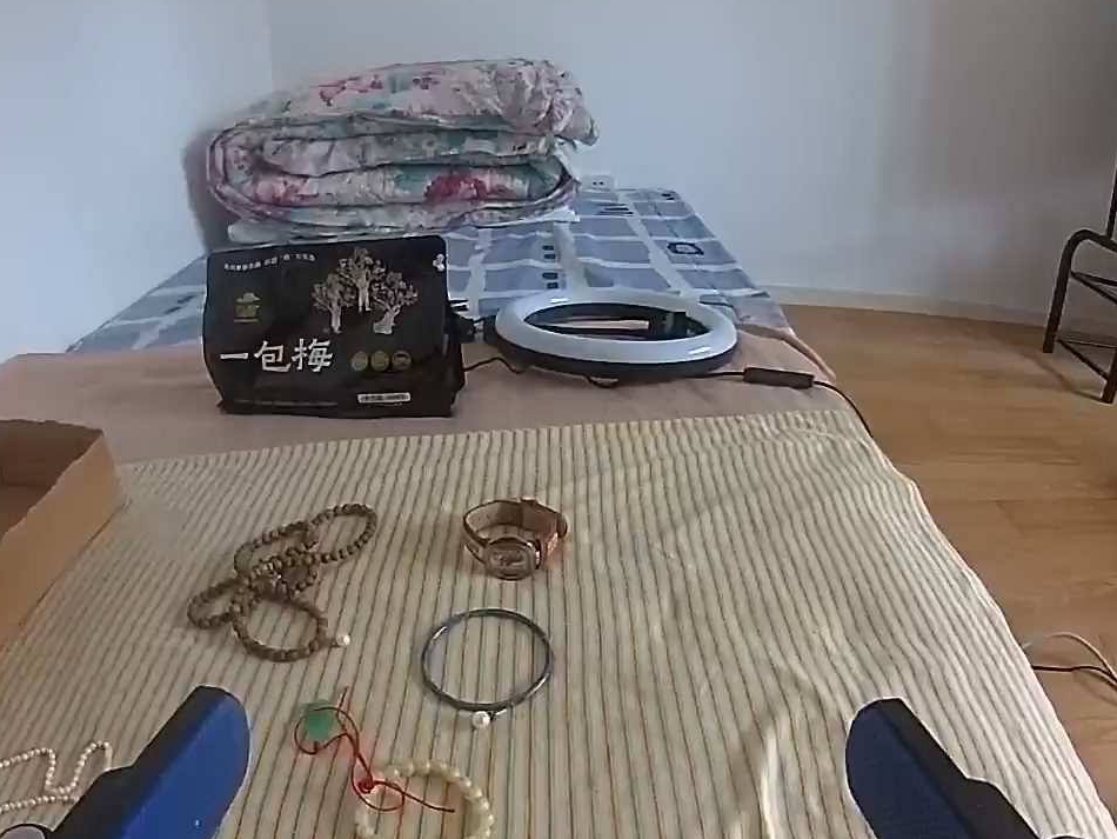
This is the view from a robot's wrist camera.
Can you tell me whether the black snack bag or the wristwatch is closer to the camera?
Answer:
The wristwatch.
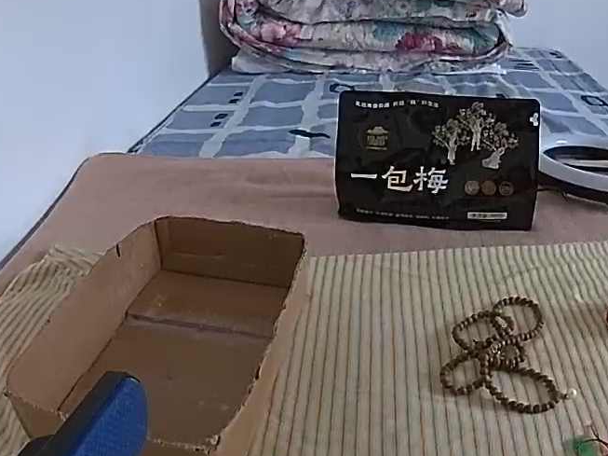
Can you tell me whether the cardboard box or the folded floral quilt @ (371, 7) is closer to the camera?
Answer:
The cardboard box.
